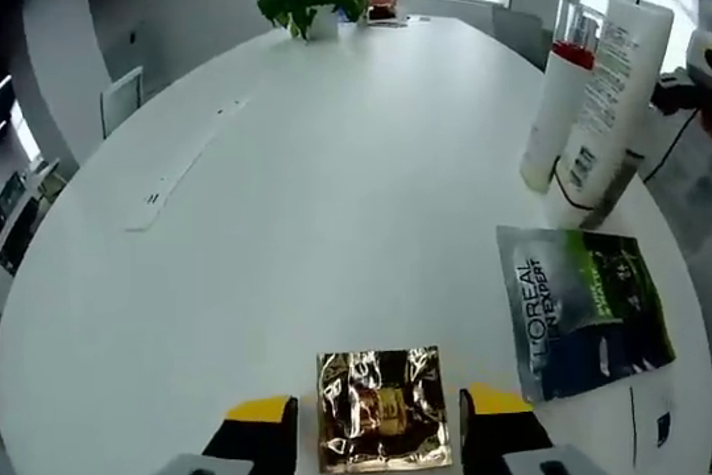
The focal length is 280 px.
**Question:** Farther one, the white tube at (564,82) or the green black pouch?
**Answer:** The green black pouch

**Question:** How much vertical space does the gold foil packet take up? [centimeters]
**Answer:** 1.9 cm

